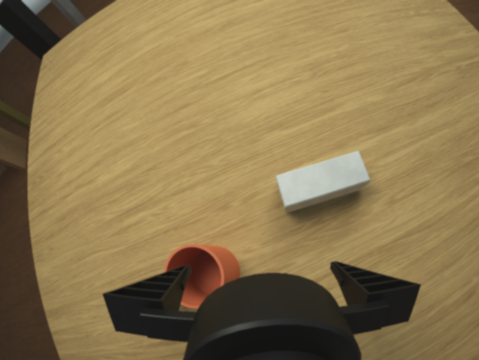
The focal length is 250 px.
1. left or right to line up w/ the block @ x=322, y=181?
The answer is right.
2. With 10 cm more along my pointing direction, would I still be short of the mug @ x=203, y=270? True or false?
true
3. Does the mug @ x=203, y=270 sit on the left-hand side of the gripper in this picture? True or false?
true
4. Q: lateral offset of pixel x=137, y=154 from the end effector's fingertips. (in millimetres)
Estimate: 191 mm left.
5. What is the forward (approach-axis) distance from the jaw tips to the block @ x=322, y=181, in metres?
I'd say 0.123 m.
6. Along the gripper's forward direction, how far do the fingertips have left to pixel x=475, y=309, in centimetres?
Roughly 4.1 cm.
